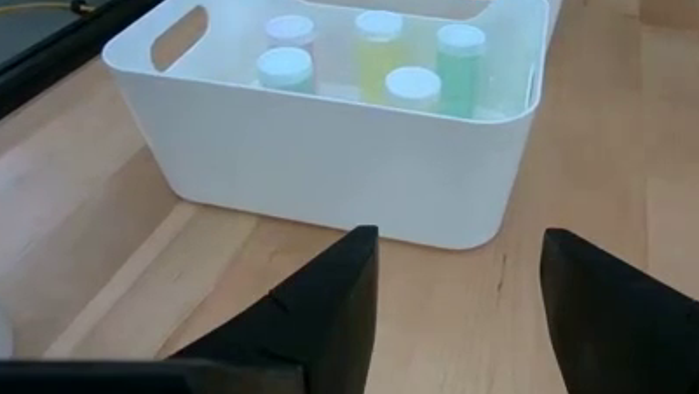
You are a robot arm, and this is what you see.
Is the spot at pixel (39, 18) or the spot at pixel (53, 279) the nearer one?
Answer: The spot at pixel (53, 279)
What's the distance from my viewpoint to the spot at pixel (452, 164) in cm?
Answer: 22.5 cm
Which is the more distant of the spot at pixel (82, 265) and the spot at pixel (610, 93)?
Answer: The spot at pixel (610, 93)
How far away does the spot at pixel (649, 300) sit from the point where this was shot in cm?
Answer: 7.0 cm
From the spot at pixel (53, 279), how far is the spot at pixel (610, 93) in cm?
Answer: 33.8 cm
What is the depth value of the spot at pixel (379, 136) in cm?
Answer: 22.8 cm
